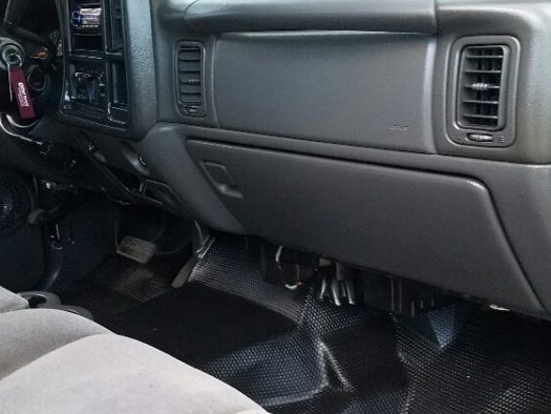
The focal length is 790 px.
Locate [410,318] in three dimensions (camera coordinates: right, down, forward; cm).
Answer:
(35, 29, 203)

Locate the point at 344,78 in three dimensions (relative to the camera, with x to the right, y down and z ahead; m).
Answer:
(0.12, -0.23, 1.38)

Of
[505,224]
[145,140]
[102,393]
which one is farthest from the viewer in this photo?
[145,140]

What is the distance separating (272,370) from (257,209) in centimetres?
50

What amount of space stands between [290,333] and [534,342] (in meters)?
0.65

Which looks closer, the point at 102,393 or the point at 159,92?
the point at 102,393

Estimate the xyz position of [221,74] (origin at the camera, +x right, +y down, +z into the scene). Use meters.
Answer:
(-0.11, -0.28, 1.65)

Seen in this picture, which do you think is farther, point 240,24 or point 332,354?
point 332,354

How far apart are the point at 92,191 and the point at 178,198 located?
0.77 m

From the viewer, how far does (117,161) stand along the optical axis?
2.12 meters

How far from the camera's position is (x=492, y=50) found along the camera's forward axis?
1150 millimetres

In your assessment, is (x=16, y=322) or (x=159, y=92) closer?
(x=16, y=322)

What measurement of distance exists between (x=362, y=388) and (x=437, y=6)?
1095 millimetres

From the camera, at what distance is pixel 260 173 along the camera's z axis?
1.71 meters

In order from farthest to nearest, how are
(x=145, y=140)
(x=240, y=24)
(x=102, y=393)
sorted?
(x=145, y=140) → (x=240, y=24) → (x=102, y=393)

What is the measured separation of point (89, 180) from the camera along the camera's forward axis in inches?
98.3

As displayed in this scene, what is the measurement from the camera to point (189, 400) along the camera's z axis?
3.36ft

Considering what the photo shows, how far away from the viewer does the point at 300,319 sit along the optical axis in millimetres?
2201

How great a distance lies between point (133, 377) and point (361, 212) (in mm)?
618

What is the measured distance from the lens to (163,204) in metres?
2.21

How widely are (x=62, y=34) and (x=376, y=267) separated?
3.32 feet

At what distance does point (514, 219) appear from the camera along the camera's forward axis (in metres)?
1.23

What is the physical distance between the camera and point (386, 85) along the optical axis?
131 cm
